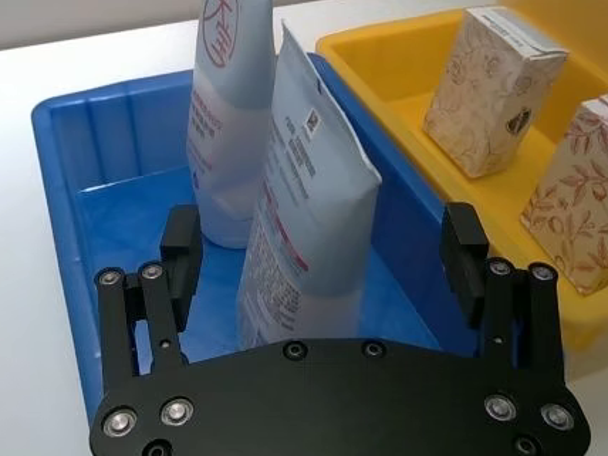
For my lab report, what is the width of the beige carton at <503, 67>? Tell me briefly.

67 millimetres or so.

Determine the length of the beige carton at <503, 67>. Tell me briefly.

Roughly 102 millimetres at its longest.

